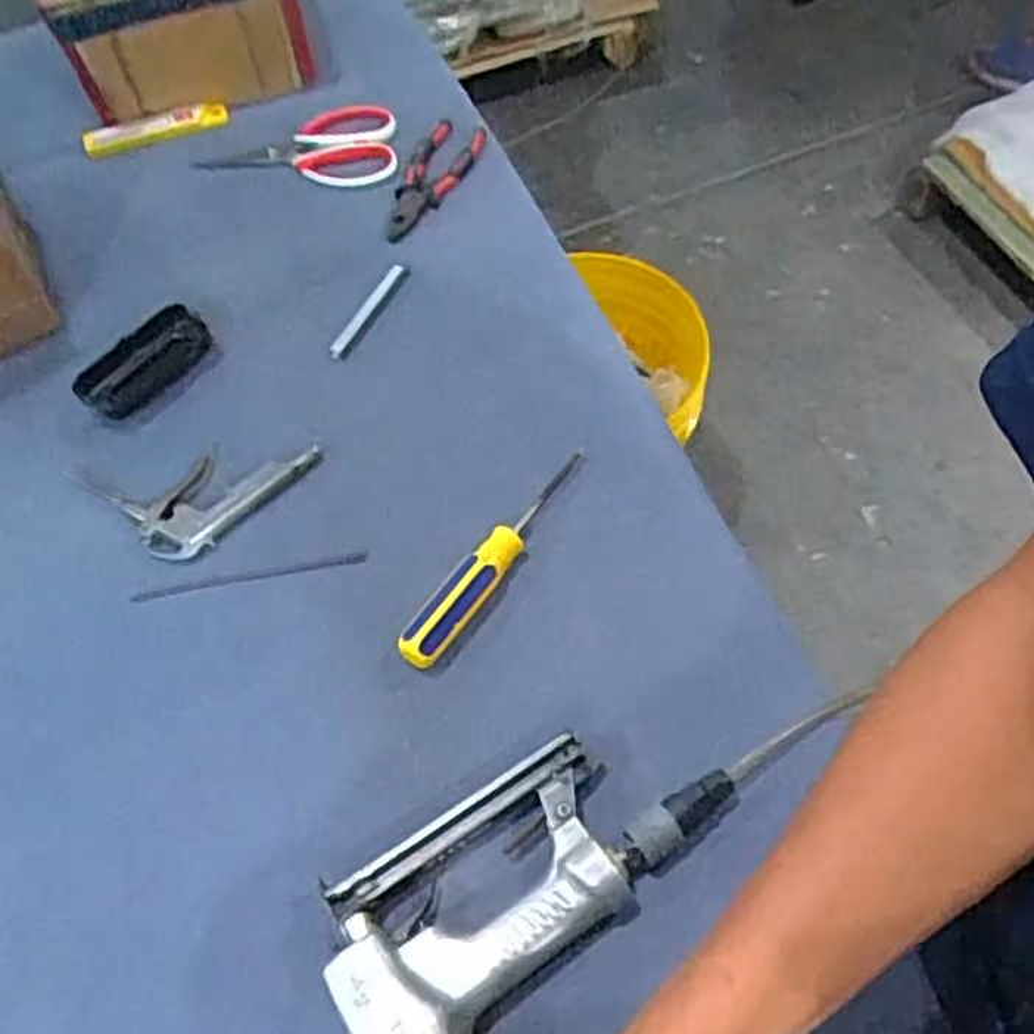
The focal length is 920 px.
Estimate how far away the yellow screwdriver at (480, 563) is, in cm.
64.7
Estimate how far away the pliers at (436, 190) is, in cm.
84.0
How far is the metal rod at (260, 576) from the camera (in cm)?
65.9
